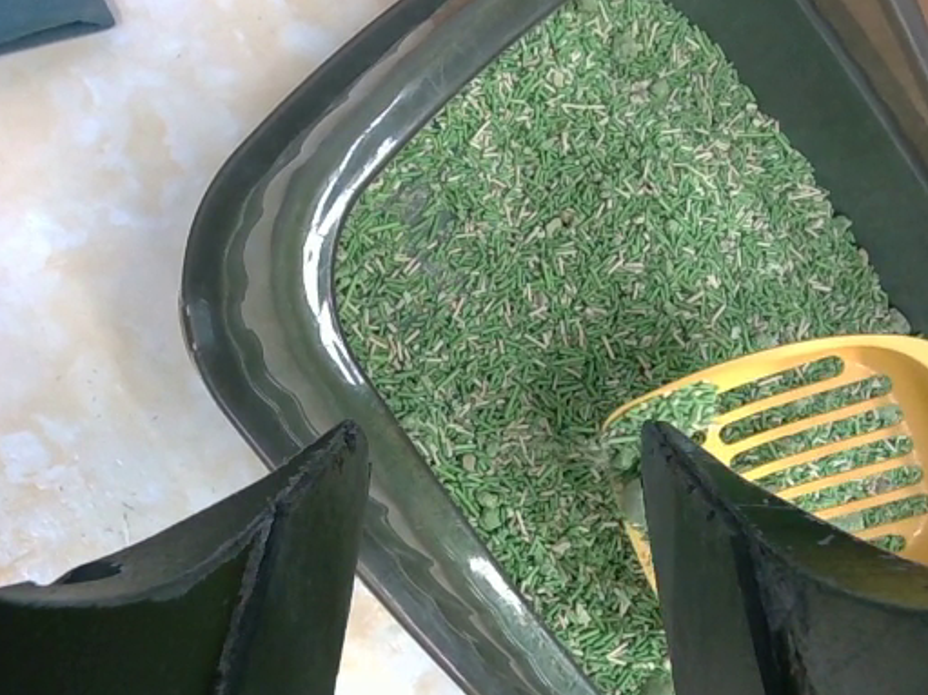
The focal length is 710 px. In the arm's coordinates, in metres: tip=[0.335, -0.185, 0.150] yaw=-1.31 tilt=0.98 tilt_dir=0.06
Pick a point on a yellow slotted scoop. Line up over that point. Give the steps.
Yellow slotted scoop: at (865, 394)
Spot straight below the gripper: (421, 425)
Offset right in the picture ≈ 0.125 m
Offset up in the picture ≈ 0.010 m
Picture right, in the arm's axes = (cos(yaw), sin(yaw)) = (cos(-1.31), sin(-1.31)) = (0.258, -0.966)
Picture up, in the arm's axes = (-sin(yaw), cos(yaw)) = (0.966, 0.258)
Move = offset right × picture right + offset up × picture up = 0.125 × (0.258, -0.966) + 0.010 × (0.966, 0.258) = (0.042, -0.118) m
New position = tip + move = (0.335, -0.185) + (0.042, -0.118) = (0.377, -0.303) m
Length of the move = √(0.042² + (-0.118)²) = 0.125 m
Already lined up (within 0.02 m)? 0.125 ≥ 0.02, so no
